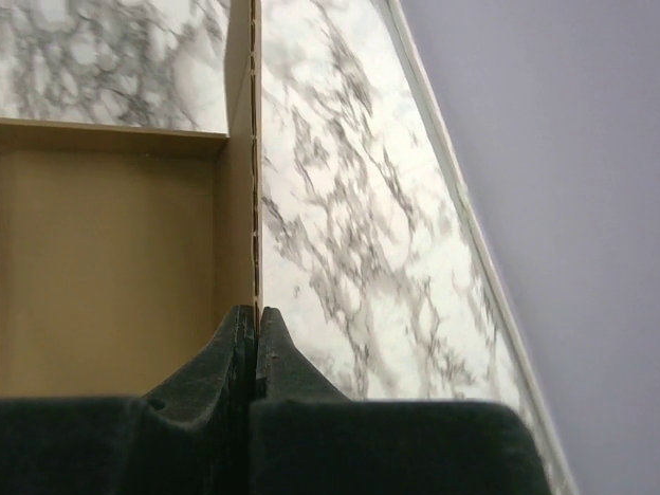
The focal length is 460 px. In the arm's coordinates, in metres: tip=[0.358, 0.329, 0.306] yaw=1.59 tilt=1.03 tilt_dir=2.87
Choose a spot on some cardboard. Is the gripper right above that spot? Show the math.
Cardboard: at (112, 261)
Where the gripper would land: (133, 304)
Offset right in the picture ≈ -0.017 m
Offset up in the picture ≈ 0.036 m
Picture right, in the arm's axes = (cos(yaw), sin(yaw)) = (cos(1.59), sin(1.59)) = (-0.019, 1.000)
Picture up, in the arm's axes = (-sin(yaw), cos(yaw)) = (-1.000, -0.019)
Move = offset right × picture right + offset up × picture up = -0.017 × (-0.019, 1.000) + 0.036 × (-1.000, -0.019) = (-0.036, -0.018) m
New position = tip + move = (0.358, 0.329) + (-0.036, -0.018) = (0.322, 0.311) m
Distance to move = √((-0.036)² + (-0.018)²) = 0.040 m
Lined up (within 0.02 m)? 0.040 ≥ 0.02, so no
